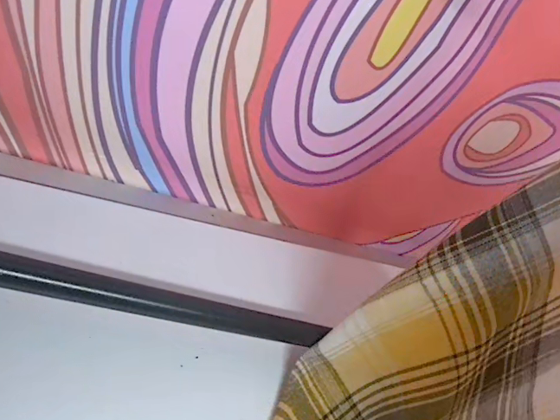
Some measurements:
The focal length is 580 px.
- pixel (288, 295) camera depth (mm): 532
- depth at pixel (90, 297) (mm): 387
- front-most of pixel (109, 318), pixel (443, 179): pixel (109, 318)
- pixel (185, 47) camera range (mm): 464
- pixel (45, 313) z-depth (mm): 395
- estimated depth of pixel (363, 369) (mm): 390
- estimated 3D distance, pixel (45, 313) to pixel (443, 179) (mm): 424
